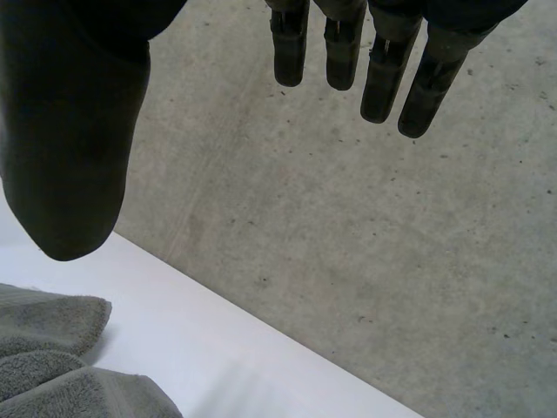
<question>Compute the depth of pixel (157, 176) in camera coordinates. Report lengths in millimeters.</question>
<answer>735 mm from the camera.</answer>
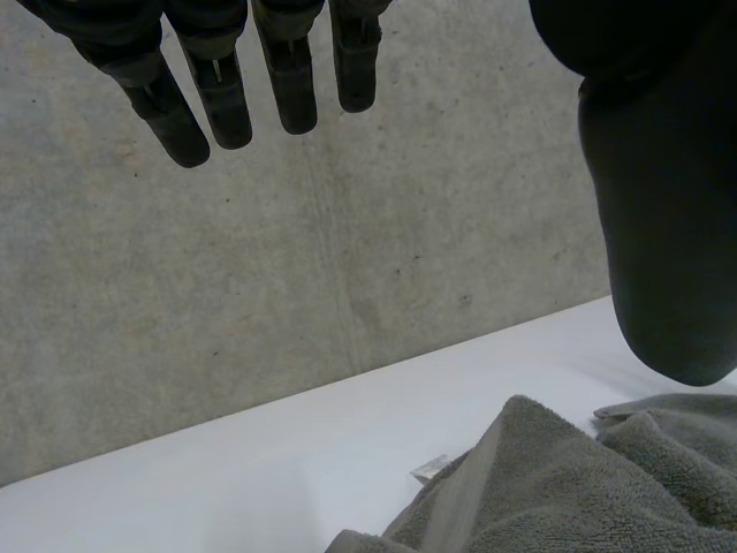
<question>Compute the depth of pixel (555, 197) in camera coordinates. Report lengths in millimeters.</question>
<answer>814 mm from the camera.</answer>
